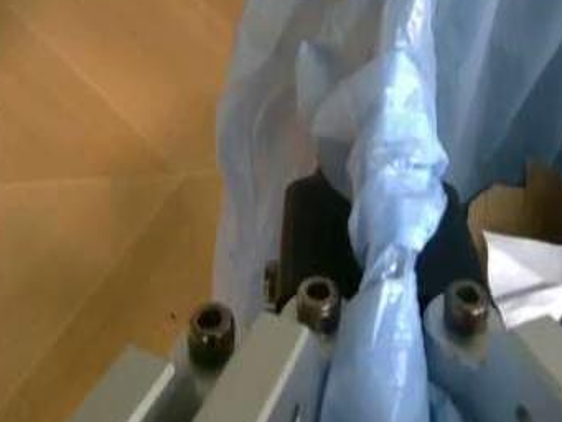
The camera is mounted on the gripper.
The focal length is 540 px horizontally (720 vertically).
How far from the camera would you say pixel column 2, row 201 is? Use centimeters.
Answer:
I'd say 47.6 centimeters.
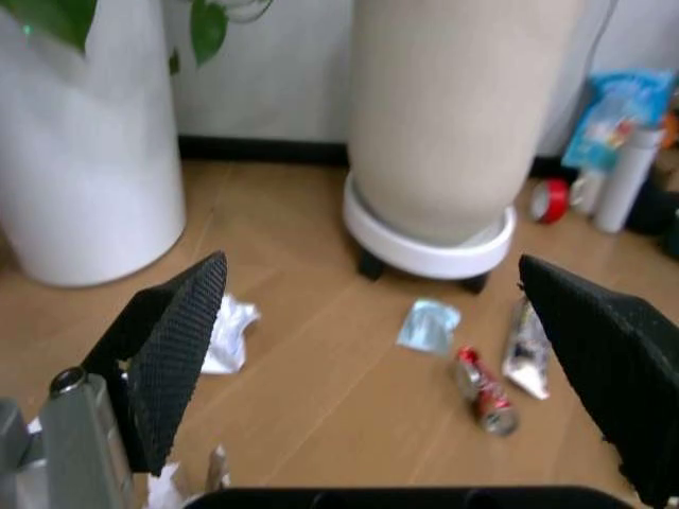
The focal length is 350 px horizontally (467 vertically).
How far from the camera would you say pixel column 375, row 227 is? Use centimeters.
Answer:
I'd say 72.6 centimeters.
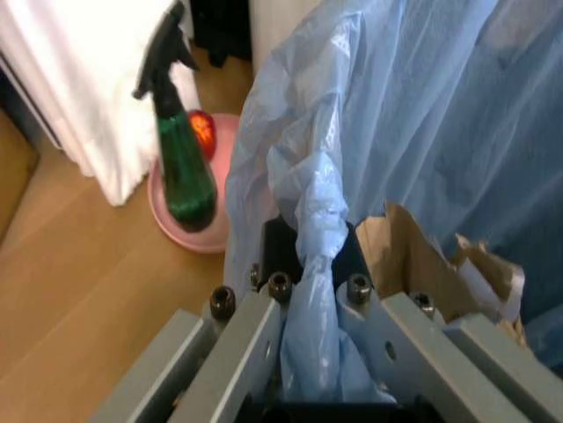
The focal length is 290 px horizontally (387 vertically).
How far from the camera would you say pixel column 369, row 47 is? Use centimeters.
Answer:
I'd say 15.1 centimeters.
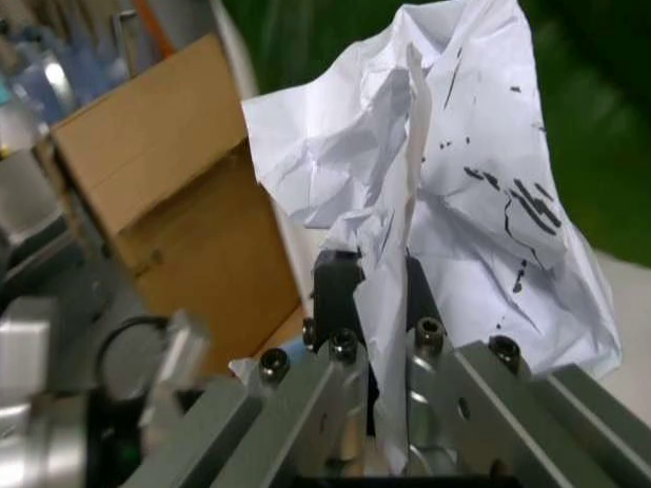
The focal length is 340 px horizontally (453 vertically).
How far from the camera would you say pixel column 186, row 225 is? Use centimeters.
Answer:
I'd say 74.9 centimeters.
